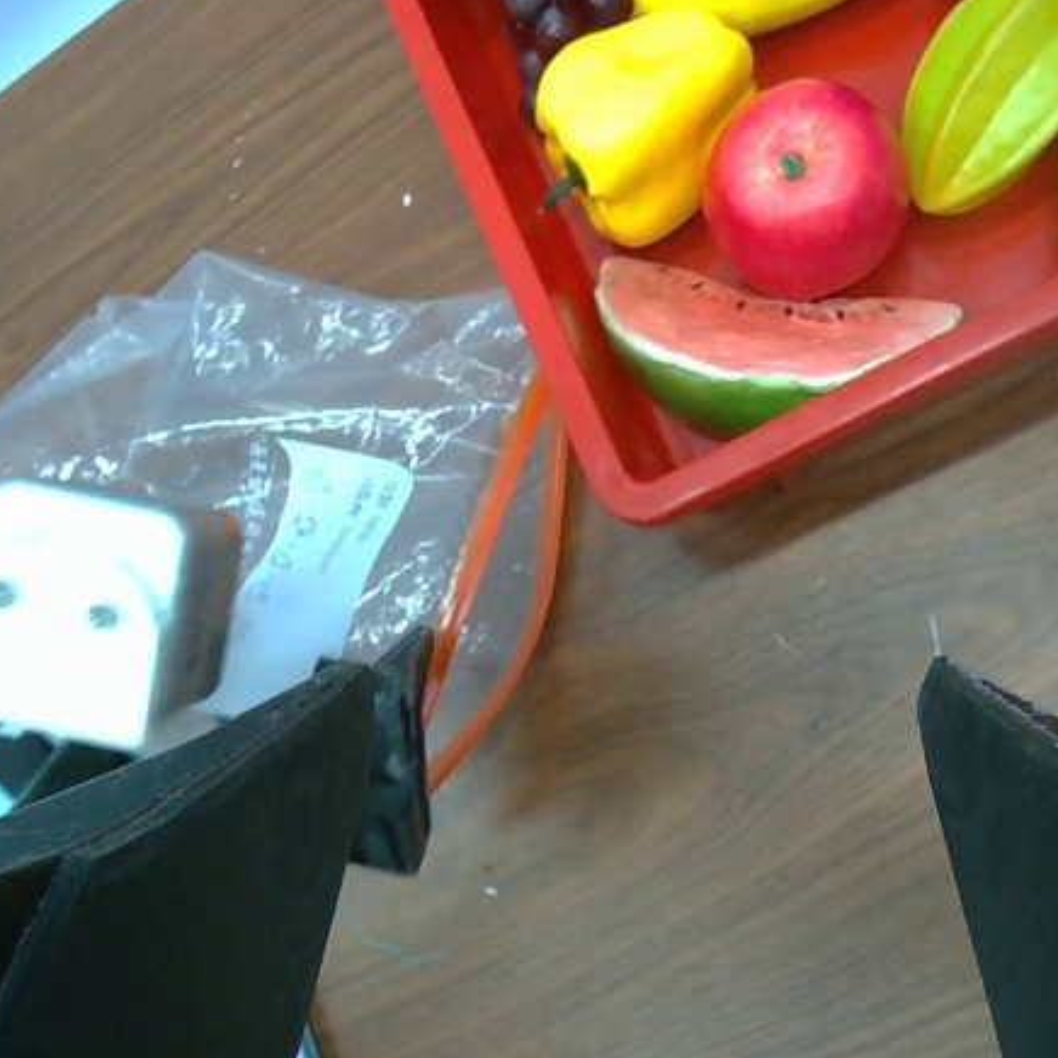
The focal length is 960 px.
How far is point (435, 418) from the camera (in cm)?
44.0
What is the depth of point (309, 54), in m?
0.49
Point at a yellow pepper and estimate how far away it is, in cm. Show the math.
Pixel: (639, 115)
Edges: (563, 176), (751, 50)
Size in pixels = sqrt((751 - 563)**2 + (176 - 50)**2) = 226 px
Real size ~ 8.7 cm
Depth = focal length * real size / size in pixels = 960 * 8.7 / 226 = 37.0 cm
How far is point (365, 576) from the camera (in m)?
0.38
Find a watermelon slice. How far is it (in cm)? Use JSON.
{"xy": [768, 338], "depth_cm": 36.6}
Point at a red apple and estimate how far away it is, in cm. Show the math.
Pixel: (804, 185)
Edges: (758, 96), (852, 284)
Size in pixels = sqrt((852 - 758)**2 + (284 - 96)**2) = 210 px
Real size ~ 7.5 cm
Depth = focal length * real size / size in pixels = 960 * 7.5 / 210 = 34.3 cm
